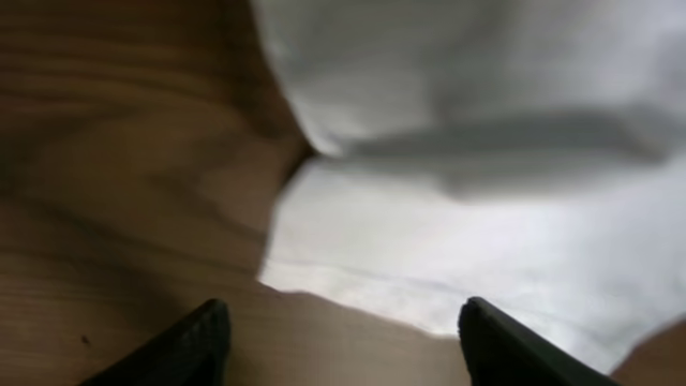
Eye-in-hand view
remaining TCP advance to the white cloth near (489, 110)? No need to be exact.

0.06 metres

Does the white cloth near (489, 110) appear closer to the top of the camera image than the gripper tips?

yes

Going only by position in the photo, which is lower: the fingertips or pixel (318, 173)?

the fingertips

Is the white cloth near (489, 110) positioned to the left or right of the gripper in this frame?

right

